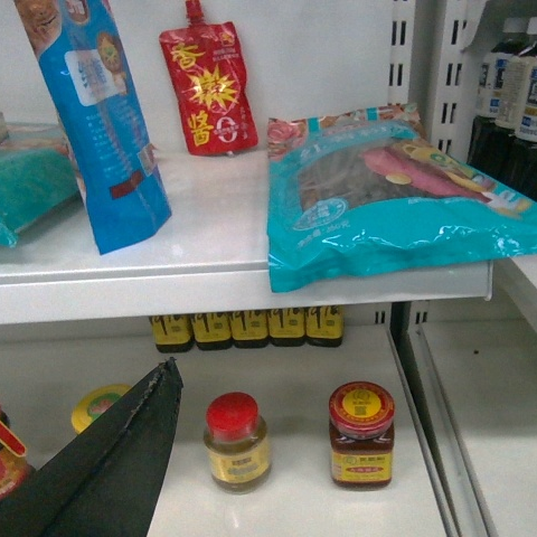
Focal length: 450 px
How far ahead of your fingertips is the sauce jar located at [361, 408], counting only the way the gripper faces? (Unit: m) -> 0.266 m
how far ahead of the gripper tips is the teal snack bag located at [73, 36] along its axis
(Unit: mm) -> 259 mm
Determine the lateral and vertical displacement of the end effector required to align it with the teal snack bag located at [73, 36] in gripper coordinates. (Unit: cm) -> 16.8 cm left; 5.9 cm up
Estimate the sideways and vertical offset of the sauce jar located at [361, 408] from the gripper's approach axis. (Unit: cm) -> 3.7 cm right; 28.9 cm down
